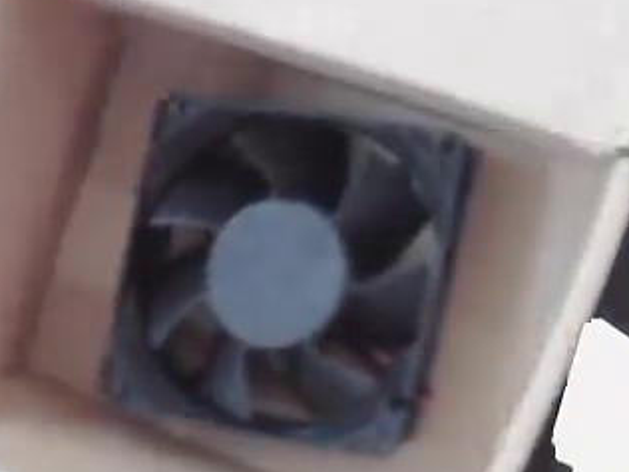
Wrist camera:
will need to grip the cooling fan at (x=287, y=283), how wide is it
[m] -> I'd put it at 0.093 meters.
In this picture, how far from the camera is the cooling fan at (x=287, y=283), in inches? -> Roughly 12.2 inches.
